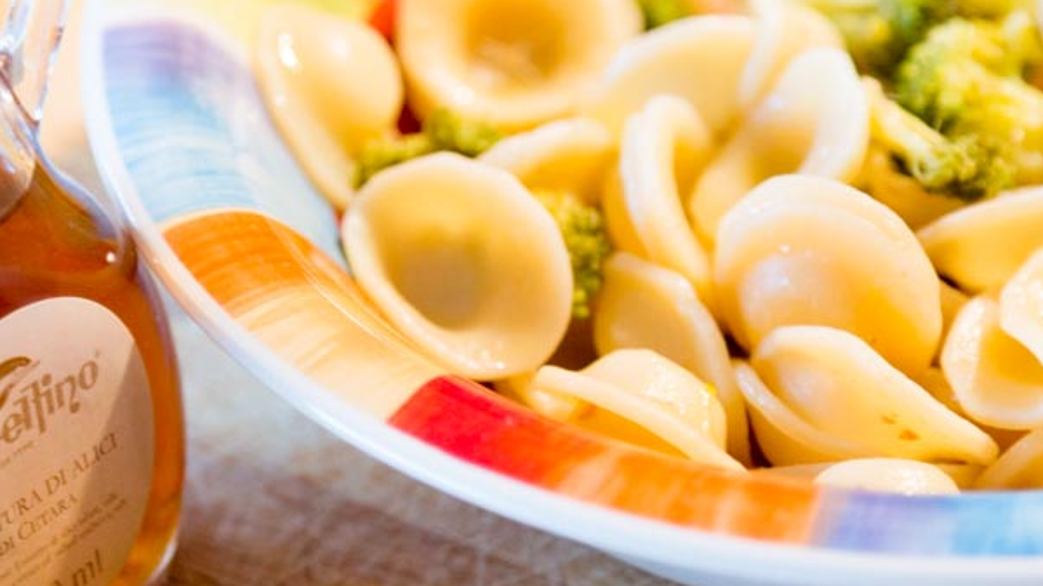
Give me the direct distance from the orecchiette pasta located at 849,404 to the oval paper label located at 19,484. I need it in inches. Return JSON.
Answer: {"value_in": 3.4}
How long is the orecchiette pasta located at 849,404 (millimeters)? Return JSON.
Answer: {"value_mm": 28}
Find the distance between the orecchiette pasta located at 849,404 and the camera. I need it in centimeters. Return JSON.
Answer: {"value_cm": 26.5}
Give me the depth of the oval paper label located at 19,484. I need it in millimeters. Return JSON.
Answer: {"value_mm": 247}
